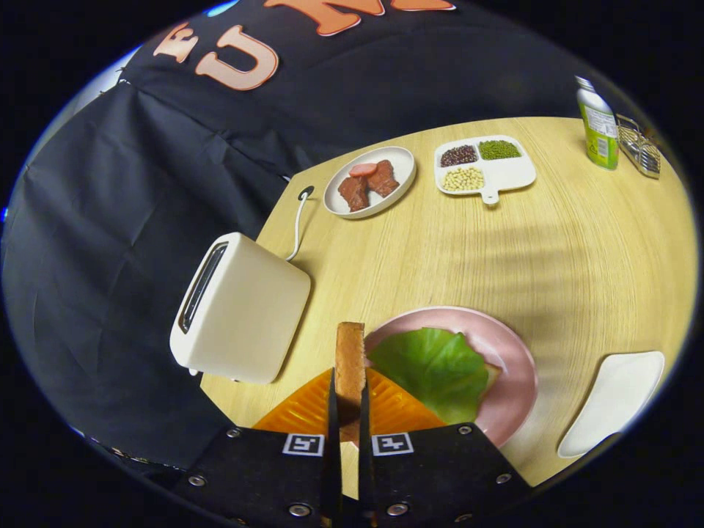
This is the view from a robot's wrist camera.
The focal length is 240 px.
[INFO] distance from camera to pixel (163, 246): 26.5 in
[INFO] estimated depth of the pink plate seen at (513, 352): 6.3 in
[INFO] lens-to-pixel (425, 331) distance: 8.8 in
